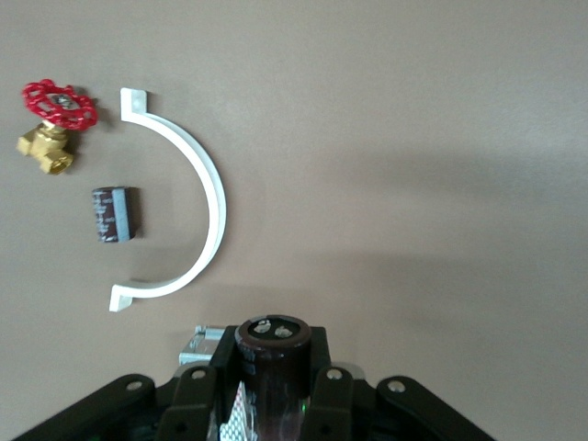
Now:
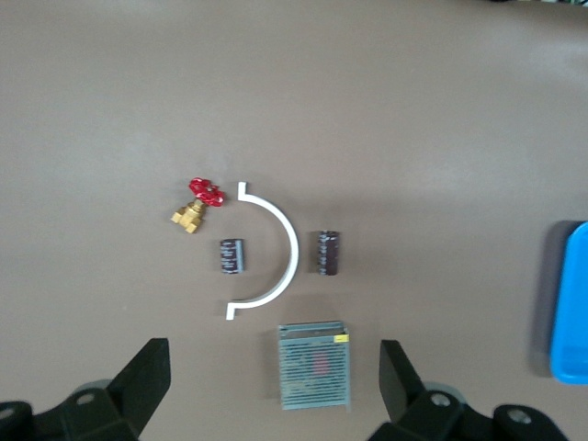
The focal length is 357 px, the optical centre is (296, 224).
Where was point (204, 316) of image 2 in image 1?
[91, 299]
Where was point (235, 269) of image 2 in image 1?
[113, 235]
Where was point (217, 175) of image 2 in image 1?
[95, 76]
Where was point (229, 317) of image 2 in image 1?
[113, 308]
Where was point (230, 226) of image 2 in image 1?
[118, 164]
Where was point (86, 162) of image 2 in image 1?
out of view
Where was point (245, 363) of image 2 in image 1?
[151, 372]
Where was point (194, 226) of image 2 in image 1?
[50, 161]
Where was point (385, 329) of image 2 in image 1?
[370, 357]
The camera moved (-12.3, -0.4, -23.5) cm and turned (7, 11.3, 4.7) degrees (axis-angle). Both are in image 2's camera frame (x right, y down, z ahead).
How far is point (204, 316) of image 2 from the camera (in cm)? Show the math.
In image 1: (91, 299)
Lens distortion: small
Without the rotation = (91, 299) rotated by (-7, -11.3, -4.7) degrees = (-17, 385)
Disparity in x = -17 - 204 = -221 px
Pixels from centre = -17 - 296 = -313 px
Depth = (focal length × move right - pixels from centre × move ahead) / disparity = (357 × (-12.3) - (-313) × (-23.5)) / (-221) = (-4391.1 - 7355.5) / (-221) = -11746.6 / (-221) = 53.2 cm
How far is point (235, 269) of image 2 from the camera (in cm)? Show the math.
In image 1: (113, 235)
Lens distortion: small
Without the rotation = (113, 235) rotated by (-7, -11.3, -4.7) degrees = (13, 304)
Disparity in x = 13 - 235 = -222 px
Pixels from centre = 13 - 296 = -283 px
Depth = (focal length × move right - pixels from centre × move ahead) / disparity = (357 × (-12.3) - (-283) × (-23.5)) / (-222) = (-4391.1 - 6650.5) / (-222) = -11041.6 / (-222) = 49.7 cm
